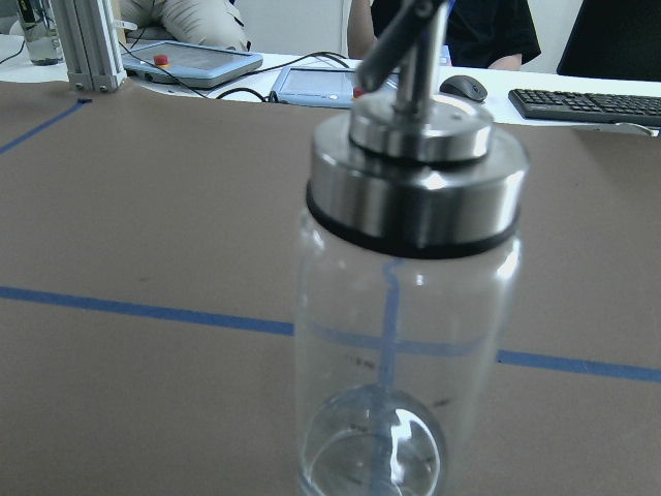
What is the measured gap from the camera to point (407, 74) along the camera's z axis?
0.103 meters

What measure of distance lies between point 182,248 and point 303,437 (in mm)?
231

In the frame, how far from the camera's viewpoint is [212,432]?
0.232 metres

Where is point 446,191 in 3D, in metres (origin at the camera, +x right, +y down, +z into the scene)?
(0.023, -0.011, 0.096)

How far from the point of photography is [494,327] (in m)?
0.148

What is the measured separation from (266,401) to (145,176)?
0.286 m

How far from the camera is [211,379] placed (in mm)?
258

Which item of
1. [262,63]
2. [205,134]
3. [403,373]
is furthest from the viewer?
[262,63]

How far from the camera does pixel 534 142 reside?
55.4 cm

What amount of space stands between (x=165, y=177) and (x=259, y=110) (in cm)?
20.1

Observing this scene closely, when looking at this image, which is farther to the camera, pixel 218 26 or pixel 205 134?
pixel 218 26

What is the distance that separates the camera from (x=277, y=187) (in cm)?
44.0

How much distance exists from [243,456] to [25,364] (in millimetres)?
136

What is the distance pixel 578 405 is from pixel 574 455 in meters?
0.032

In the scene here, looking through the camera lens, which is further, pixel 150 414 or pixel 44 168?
pixel 44 168

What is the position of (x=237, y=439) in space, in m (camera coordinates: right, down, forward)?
(-0.045, 0.093, 0.229)

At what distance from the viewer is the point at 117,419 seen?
23.5 cm

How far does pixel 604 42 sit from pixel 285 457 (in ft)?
2.210

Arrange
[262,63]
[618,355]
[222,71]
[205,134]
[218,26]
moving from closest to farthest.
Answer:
[618,355] < [205,134] < [222,71] < [262,63] < [218,26]

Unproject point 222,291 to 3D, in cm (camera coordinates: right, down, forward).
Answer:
(-7.2, 3.0, 31.7)

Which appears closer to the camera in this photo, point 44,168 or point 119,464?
point 119,464

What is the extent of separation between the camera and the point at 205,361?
268 mm

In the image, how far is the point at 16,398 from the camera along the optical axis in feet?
0.796
